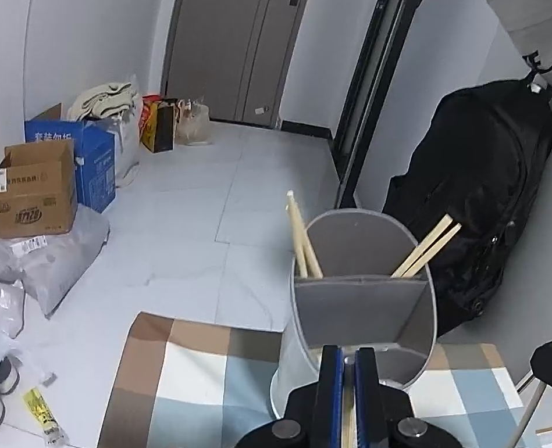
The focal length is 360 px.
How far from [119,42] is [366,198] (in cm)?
149.5

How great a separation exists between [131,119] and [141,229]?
1.561ft

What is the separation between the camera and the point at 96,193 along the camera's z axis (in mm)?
1187

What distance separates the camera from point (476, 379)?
1.133ft

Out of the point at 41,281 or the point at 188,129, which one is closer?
the point at 41,281

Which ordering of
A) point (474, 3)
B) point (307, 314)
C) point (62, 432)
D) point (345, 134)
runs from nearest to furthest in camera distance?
1. point (307, 314)
2. point (62, 432)
3. point (474, 3)
4. point (345, 134)

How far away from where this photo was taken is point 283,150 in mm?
2140

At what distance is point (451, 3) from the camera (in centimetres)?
84.5

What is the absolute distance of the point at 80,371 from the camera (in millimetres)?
709

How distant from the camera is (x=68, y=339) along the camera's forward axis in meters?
0.776

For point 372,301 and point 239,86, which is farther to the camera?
point 239,86

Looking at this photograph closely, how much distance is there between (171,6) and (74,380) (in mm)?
2203

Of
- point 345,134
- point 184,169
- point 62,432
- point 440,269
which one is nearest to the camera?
point 440,269

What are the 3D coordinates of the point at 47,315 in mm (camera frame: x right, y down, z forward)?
(-641, 218, 820)

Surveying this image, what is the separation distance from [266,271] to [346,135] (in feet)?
4.389

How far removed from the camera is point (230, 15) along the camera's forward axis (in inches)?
81.52

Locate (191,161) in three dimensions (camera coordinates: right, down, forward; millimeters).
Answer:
(-433, -319, 1775)

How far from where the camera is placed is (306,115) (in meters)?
2.429

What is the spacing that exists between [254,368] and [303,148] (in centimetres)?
198.8

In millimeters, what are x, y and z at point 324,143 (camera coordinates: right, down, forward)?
(319, -556, 2399)

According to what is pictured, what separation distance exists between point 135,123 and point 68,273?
2.519 feet

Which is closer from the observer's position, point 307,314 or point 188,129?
point 307,314

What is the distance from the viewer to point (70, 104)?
1.295 m
